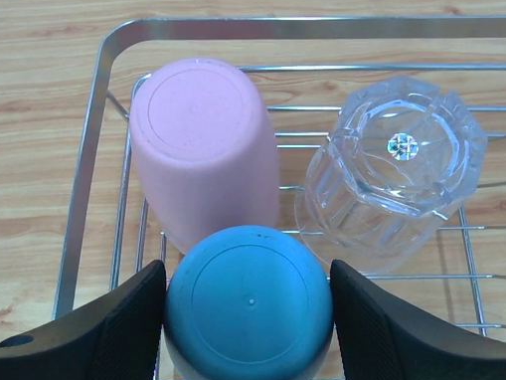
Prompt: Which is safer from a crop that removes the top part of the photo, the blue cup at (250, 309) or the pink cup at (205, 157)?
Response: The blue cup

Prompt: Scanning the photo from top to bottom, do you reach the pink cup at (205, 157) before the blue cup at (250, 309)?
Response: Yes

